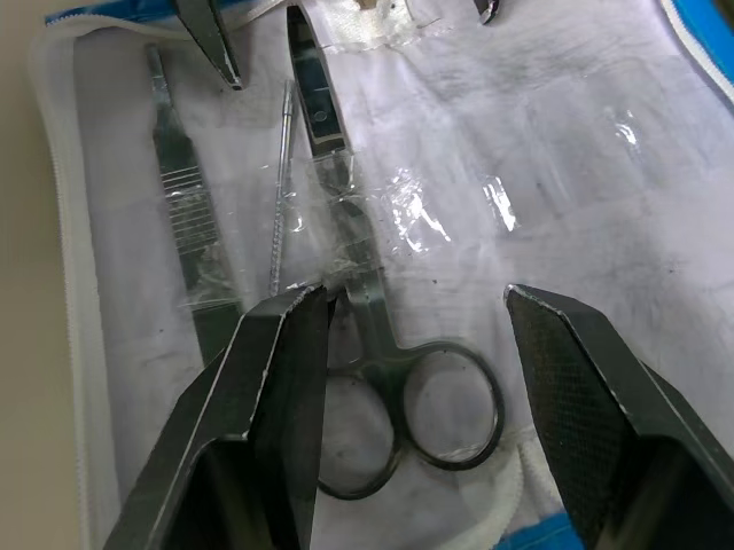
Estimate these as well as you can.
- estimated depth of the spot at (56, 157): 4 in
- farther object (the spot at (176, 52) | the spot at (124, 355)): The spot at (176, 52)
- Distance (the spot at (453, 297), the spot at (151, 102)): 4 in
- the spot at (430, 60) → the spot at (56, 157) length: 4 in
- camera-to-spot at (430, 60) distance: 5 in
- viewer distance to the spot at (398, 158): 5 in
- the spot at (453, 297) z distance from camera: 4 in
